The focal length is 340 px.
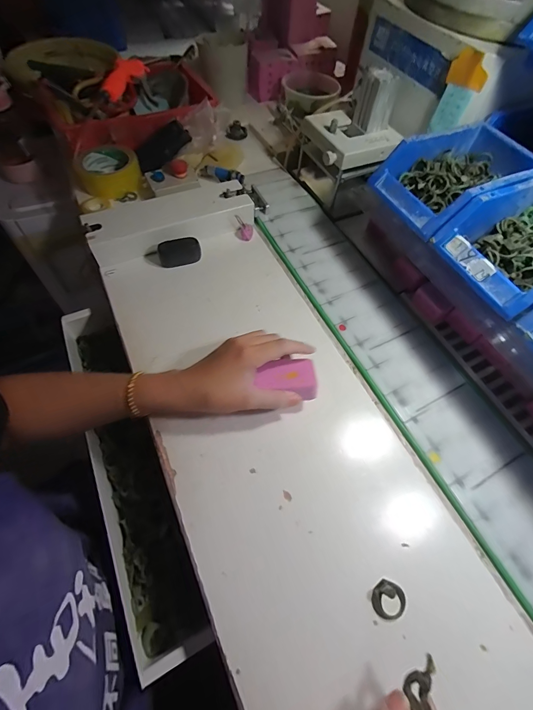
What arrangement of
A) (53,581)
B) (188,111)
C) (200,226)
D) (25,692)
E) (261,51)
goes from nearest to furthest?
1. (25,692)
2. (53,581)
3. (200,226)
4. (188,111)
5. (261,51)

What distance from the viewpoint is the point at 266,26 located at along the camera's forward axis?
774mm

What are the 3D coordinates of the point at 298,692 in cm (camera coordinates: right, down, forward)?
(2.8, 27.5, 30.5)

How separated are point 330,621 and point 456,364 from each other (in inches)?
12.79

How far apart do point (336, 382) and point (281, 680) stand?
0.907 feet

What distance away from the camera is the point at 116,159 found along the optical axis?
0.61 m

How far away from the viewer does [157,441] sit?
39.3cm

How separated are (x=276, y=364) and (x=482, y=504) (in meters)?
0.27

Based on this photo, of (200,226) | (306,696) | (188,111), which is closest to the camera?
(306,696)

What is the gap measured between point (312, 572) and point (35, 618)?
0.22 metres

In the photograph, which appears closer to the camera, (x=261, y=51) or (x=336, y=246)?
(x=336, y=246)

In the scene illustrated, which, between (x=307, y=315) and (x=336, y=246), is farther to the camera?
(x=336, y=246)

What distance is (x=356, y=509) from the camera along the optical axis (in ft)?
1.20

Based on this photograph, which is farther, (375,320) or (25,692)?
(375,320)

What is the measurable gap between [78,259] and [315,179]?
21.35 inches

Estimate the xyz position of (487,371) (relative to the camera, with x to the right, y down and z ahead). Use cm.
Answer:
(30.0, 2.0, 44.9)

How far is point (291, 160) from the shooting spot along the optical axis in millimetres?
647

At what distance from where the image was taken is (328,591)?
1.099 feet

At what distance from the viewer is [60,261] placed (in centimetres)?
74.3

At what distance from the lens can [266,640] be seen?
0.32 metres

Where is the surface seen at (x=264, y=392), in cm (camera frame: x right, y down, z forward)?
(-0.1, 3.8, 36.8)

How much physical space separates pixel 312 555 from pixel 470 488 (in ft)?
0.61

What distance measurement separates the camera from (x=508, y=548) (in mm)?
348
